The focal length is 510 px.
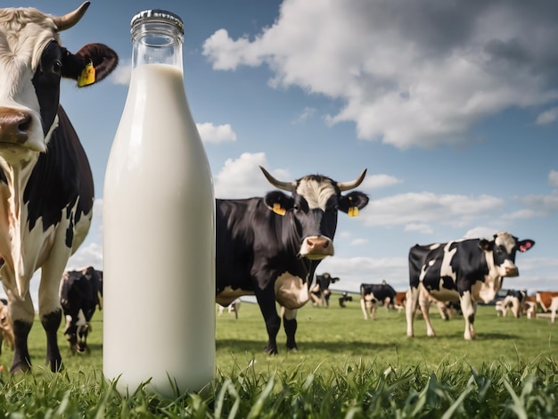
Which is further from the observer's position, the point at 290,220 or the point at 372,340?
the point at 372,340

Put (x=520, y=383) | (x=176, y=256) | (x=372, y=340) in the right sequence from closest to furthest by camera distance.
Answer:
1. (x=176, y=256)
2. (x=520, y=383)
3. (x=372, y=340)

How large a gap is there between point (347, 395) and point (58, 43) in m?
2.74

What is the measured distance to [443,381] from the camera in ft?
5.82

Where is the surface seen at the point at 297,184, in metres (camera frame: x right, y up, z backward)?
(0.20, 0.27, -5.77)

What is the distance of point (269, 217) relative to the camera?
591cm

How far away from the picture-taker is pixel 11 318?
10.8 feet

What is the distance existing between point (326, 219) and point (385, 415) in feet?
13.8

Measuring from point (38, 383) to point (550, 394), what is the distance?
179 centimetres

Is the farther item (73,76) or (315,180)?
(315,180)

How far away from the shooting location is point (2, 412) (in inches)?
51.4

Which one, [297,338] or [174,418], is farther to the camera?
[297,338]

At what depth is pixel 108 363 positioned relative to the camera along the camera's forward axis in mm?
1543

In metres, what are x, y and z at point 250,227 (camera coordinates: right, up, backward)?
(-0.33, -0.21, -5.89)

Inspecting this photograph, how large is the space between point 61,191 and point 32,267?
52cm

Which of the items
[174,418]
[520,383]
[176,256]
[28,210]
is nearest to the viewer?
[174,418]

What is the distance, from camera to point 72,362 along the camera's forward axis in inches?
180

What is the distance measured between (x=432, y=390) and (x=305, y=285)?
4179 mm

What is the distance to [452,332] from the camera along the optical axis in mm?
8984

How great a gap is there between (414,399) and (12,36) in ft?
9.45

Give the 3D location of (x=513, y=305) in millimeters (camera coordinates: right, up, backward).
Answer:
(6977, -2846, -15289)

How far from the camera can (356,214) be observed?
5.85m

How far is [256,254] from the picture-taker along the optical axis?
5680 millimetres
